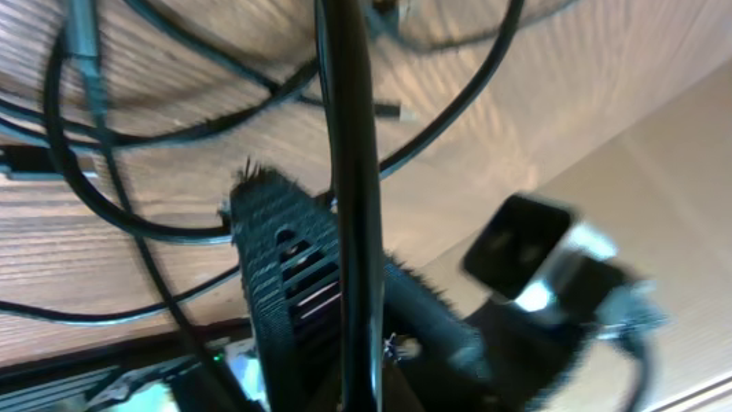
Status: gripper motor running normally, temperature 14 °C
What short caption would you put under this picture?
Tangled dark cables on a wooden surface
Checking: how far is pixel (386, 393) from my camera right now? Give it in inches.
2.8
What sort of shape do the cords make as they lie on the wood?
Curving, overlapping loops
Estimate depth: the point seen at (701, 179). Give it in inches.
29.3
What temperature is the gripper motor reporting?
14 °C
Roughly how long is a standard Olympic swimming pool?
50 metres
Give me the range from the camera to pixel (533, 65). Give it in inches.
13.1
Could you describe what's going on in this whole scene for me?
Several dark cables loop and cross over a wood-grained surface, seen close up and at a tilt. Dark gripper-like parts reach in from the bottom, with a thick glossy black strand running down in front of them. On the right, a black object with a shiny part is blurred against a plain beige area.
